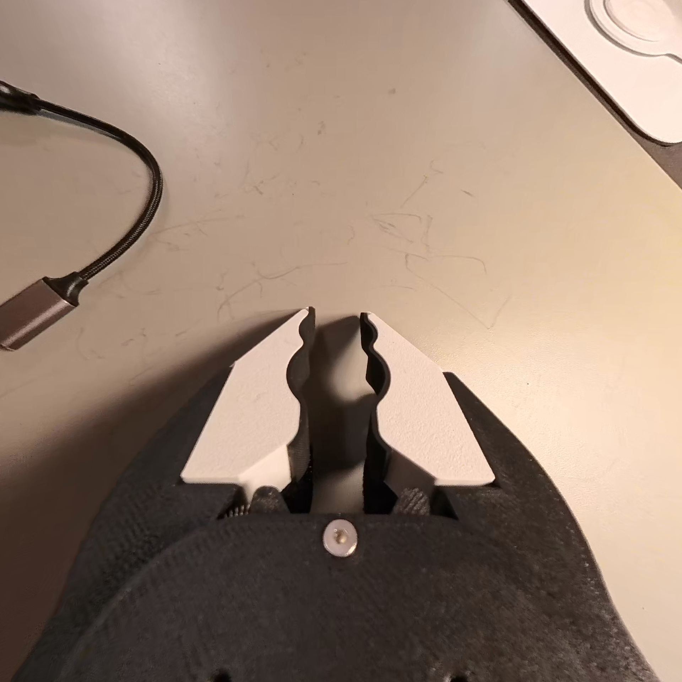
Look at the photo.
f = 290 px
nearer the camera? the surface at x=248, y=310 or the surface at x=305, y=131
The surface at x=248, y=310.
I need to know which of the surface at x=674, y=75 and the surface at x=567, y=285 is farther from the camera.
The surface at x=674, y=75.
What's the range from the camera to the surface at x=453, y=20?
229 millimetres.
I'd like the distance from the camera to the surface at x=174, y=19.
194 millimetres.
